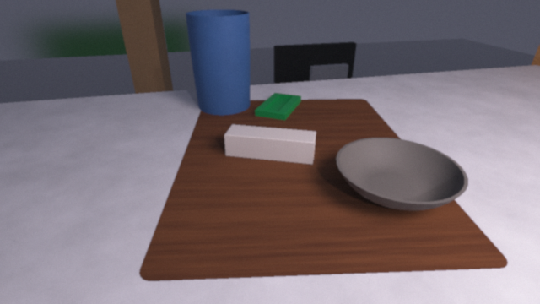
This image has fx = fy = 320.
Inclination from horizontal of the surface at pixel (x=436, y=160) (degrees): 57 degrees
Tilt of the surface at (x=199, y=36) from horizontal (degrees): 89 degrees
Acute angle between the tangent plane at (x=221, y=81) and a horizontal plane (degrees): 88 degrees
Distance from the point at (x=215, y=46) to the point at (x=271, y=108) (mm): 130 mm
